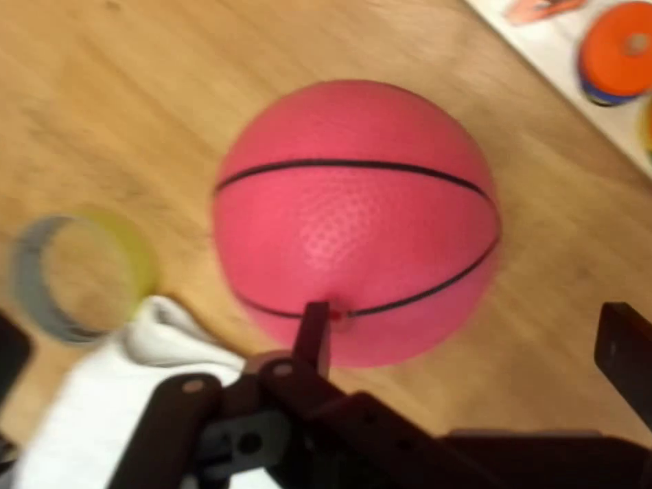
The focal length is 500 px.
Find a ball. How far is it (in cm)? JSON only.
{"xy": [354, 220], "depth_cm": 15.5}
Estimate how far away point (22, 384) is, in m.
0.36
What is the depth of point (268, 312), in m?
0.17
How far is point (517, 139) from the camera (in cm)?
25.7
